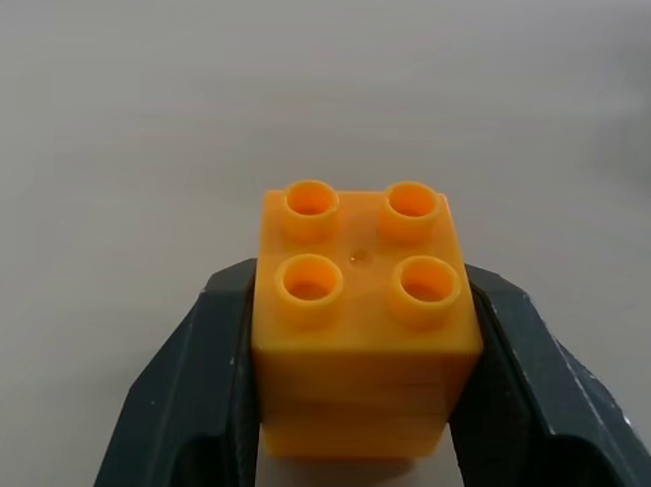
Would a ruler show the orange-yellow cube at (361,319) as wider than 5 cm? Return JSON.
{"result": false}
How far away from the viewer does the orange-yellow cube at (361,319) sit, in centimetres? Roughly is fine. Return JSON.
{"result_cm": 7}
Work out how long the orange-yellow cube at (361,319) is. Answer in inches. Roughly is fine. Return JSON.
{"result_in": 2}
